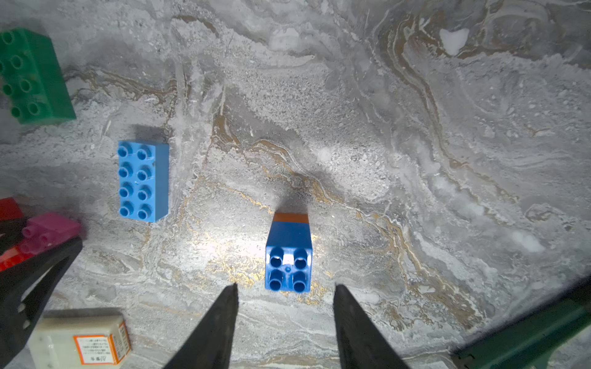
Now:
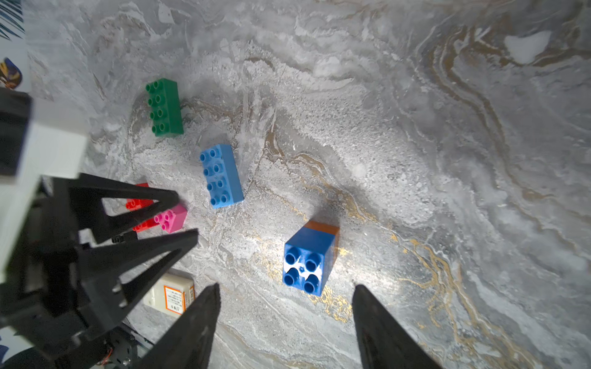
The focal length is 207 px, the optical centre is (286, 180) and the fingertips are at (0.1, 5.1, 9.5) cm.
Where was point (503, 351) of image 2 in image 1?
[436, 286]
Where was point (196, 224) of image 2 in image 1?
[118, 243]
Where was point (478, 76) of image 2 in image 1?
[421, 62]
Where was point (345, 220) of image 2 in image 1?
[313, 206]
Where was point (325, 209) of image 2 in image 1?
[292, 197]
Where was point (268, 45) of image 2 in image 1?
[207, 2]
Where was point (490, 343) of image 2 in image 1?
[429, 283]
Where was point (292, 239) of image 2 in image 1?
[270, 239]
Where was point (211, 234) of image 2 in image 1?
[143, 251]
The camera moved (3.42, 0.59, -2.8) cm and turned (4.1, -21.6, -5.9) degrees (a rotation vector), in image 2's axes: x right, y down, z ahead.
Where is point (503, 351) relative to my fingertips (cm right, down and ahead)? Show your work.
In image 1: (436, 286)
Lens distortion: small
Corrected for the turn = (436, 286) rotated by (-4.1, 21.6, 5.9) degrees = (605, 396)
Parallax in x = 605 - 503 = 102 px
Pixels from centre = 605 - 286 = 319 px
Depth = (focal length * move right - pixels from centre * move ahead) / parallax = (207 * 3.42 - 319 * (-2.8)) / 102 = (707.94 - (-893.2)) / 102 = 1601.14 / 102 = 15.7 cm
Right of the camera ~ 16.5 cm
Down from the camera ~ 12.1 cm
Offset = (right, down, depth) - fingertips = (16.5, 12.1, 15.7) - (0.1, 5.1, 9.5) = (16.4, 7.0, 6.2) cm
Between the fingers? no
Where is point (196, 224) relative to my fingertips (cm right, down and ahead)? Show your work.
In image 1: (118, 243)
Lens distortion: small
Corrected for the turn = (118, 243) rotated by (-4.1, 21.6, 5.9) degrees = (214, 235)
Parallax in x = 214 - 196 = 18 px
Pixels from centre = 214 - 286 = -72 px
Depth = (focal length * move right - pixels from centre * move ahead) / parallax = (207 * 3.42 - (-72) * (-2.8)) / 18 = (707.94 - 201.6) / 18 = 506.34 / 18 = 28.1 cm
Right of the camera ~ -12.2 cm
Down from the camera ~ 5.5 cm
Offset = (right, down, depth) - fingertips = (-12.2, 5.5, 28.1) - (0.1, 5.1, 9.5) = (-12.3, 0.4, 18.6) cm
Between the fingers? no
